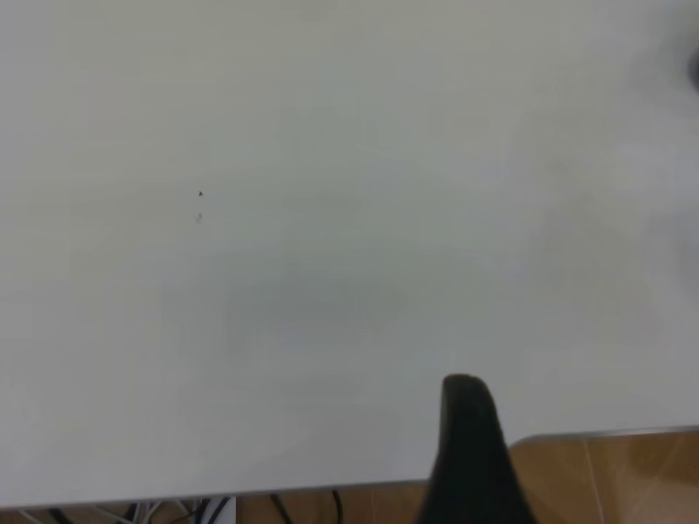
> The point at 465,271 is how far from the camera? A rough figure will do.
around 21 in
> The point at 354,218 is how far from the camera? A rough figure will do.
around 21 in
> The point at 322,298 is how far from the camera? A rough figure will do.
around 20 in
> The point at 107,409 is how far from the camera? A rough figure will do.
around 19 in
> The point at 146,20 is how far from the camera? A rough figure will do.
around 25 in
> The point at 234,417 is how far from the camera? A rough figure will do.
around 19 in
